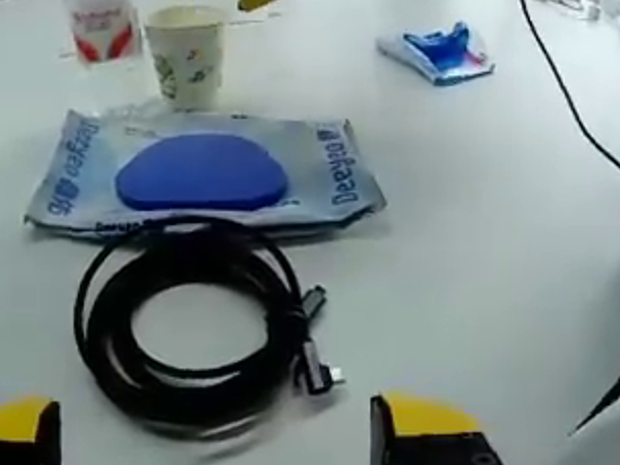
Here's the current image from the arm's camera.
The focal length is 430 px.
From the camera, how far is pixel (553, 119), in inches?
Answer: 16.4 in
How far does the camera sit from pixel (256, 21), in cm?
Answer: 54.1 cm
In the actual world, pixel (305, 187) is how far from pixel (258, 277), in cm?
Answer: 8.0 cm
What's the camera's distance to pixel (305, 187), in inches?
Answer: 10.8 in
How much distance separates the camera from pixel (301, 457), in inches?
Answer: 6.5 in
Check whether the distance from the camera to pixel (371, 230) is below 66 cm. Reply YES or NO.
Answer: YES
